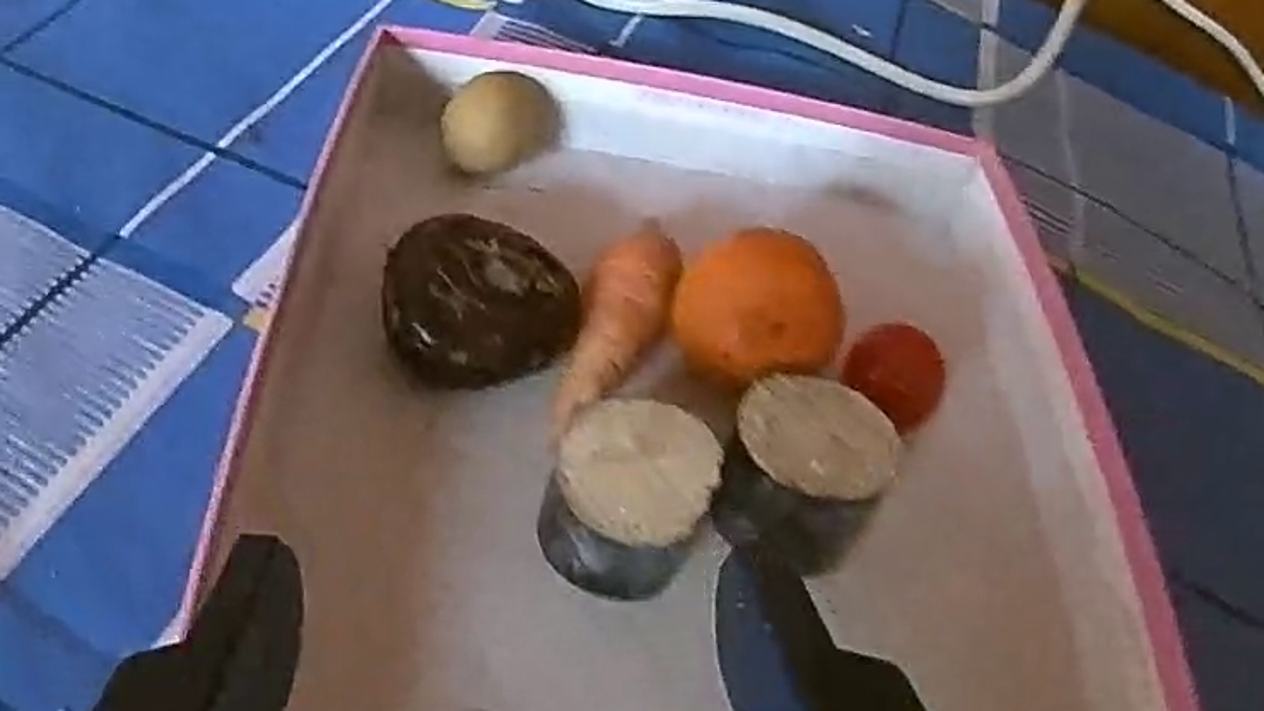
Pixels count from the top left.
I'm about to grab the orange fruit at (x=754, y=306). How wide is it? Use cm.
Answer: 3.9
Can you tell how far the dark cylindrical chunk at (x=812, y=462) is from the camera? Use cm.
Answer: 19.7
